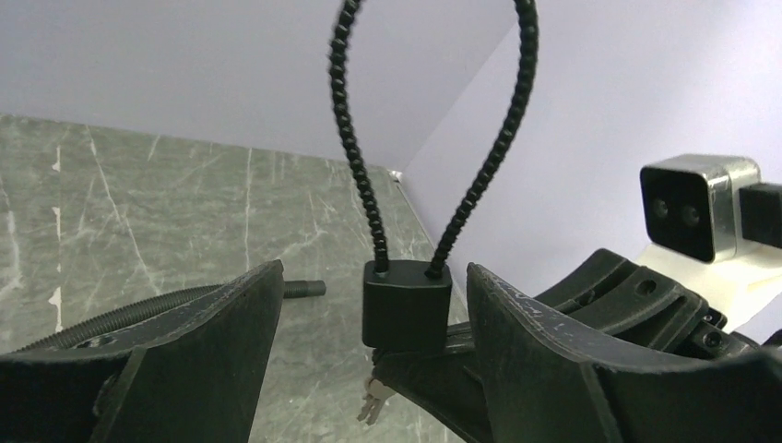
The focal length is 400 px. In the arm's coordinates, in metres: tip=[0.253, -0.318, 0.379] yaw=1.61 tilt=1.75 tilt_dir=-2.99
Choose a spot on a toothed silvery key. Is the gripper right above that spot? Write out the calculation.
Toothed silvery key: at (378, 391)
Going straight down, the gripper lands at: (373, 270)
Offset right in the image ~ 0.032 m
Offset up in the image ~ -0.017 m
Image right, in the arm's axes = (cos(yaw), sin(yaw)) = (cos(1.61), sin(1.61)) = (-0.039, 0.999)
Image up, in the arm's axes = (-sin(yaw), cos(yaw)) = (-0.999, -0.039)
Move = offset right * image right + offset up * image up = 0.032 * (-0.039, 0.999) + (-0.017) * (-0.999, -0.039) = (0.016, 0.033) m
Target = tip + move = (0.253, -0.318) + (0.016, 0.033) = (0.269, -0.285) m
Distance to move = sqrt(0.016**2 + 0.033**2) = 0.037 m
Lined up (within 0.02 m)? 0.037 >= 0.02, so no
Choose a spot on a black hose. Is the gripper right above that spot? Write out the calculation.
Black hose: at (125, 316)
Going straight down, the gripper lands at: (373, 270)
Offset right in the image ~ -0.105 m
Offset up in the image ~ 0.155 m (measured in the arm's xy plane; from this camera angle, the point appears below the landing spot)
Image right, in the arm's axes = (cos(yaw), sin(yaw)) = (cos(1.61), sin(1.61)) = (-0.039, 0.999)
Image up, in the arm's axes = (-sin(yaw), cos(yaw)) = (-0.999, -0.039)
Move = offset right * image right + offset up * image up = -0.105 * (-0.039, 0.999) + 0.155 * (-0.999, -0.039) = (-0.151, -0.111) m
Target = tip + move = (0.253, -0.318) + (-0.151, -0.111) = (0.102, -0.429) m
Distance to move = sqrt((-0.151)**2 + (-0.111)**2) = 0.187 m
Lined up (within 0.02 m)? 0.187 >= 0.02, so no
